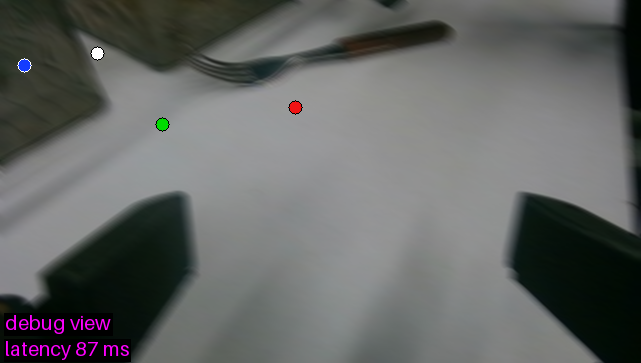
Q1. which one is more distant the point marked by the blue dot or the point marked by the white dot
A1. the point marked by the white dot

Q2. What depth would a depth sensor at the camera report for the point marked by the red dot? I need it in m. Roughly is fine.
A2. 0.19m

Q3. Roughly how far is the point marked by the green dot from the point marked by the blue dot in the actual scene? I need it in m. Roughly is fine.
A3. 0.06m

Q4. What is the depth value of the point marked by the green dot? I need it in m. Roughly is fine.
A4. 0.17m

